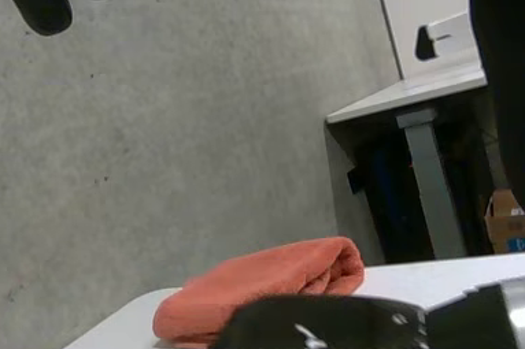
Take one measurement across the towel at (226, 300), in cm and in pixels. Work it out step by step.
Real size ≈ 26.7 cm
Endpoints: (154, 328), (358, 251)
Size in the image = sqrt((358 - 154)^2 + (328 - 251)^2) = 218 px
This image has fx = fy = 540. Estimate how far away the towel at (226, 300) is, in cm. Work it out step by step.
Depth = focal length * real size / size in the image = 540 * 26.7 / 218 = 66.1 cm
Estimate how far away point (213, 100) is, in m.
1.239
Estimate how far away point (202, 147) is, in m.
1.169
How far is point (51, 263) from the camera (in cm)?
79.0
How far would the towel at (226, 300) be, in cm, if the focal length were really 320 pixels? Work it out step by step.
Depth = focal length * real size / size in the image = 320 * 26.7 / 218 = 39.2 cm
